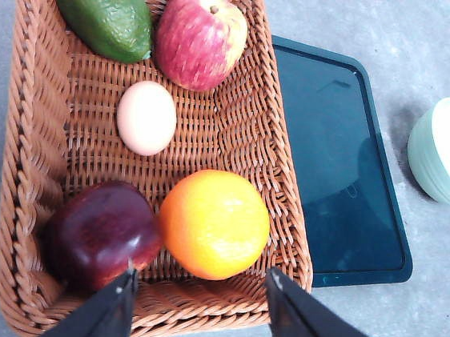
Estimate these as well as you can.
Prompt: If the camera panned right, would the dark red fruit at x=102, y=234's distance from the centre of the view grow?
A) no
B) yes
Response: B

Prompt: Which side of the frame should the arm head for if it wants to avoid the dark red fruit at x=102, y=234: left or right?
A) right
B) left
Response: A

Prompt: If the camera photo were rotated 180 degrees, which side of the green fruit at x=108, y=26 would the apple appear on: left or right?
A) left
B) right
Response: A

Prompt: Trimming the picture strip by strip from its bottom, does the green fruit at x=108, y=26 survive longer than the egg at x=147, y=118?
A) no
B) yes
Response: B

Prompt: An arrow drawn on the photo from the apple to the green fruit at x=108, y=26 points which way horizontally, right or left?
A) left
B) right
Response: A

